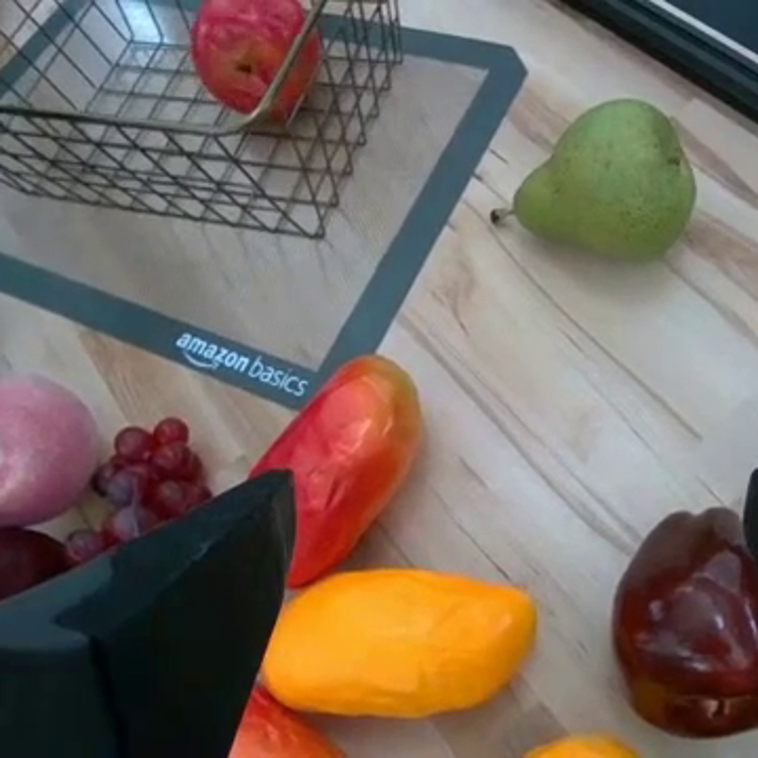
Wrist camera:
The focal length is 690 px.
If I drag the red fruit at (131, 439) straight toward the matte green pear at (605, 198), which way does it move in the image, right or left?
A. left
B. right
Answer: B
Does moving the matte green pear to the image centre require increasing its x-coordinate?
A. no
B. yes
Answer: A
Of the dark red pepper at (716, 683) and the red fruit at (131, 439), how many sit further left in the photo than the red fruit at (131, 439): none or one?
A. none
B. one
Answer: A
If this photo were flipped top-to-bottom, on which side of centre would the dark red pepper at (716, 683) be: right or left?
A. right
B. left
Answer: A
